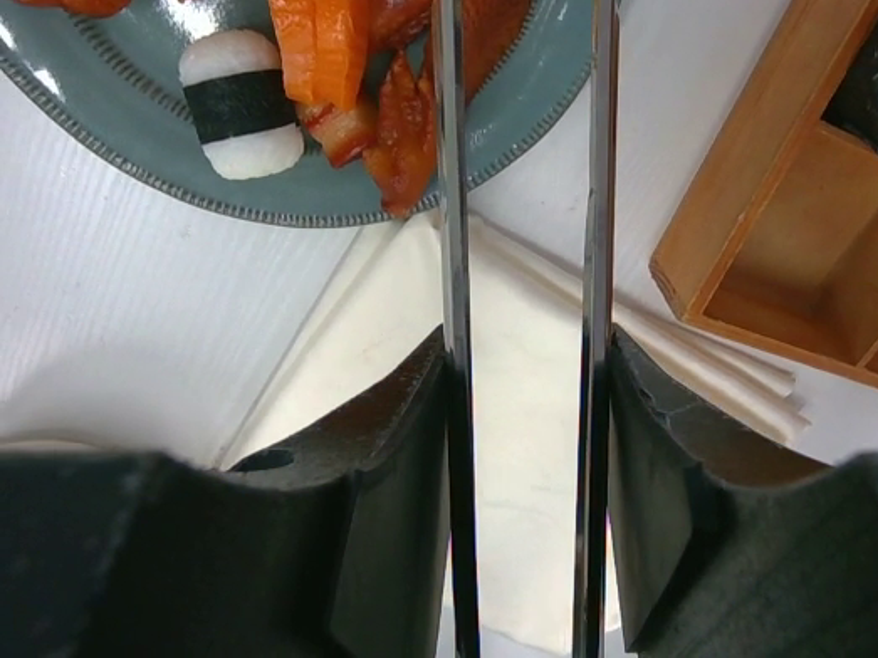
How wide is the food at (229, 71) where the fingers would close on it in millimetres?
around 30 millimeters

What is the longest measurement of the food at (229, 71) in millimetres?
around 47 millimeters

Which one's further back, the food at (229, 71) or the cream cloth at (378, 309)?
the cream cloth

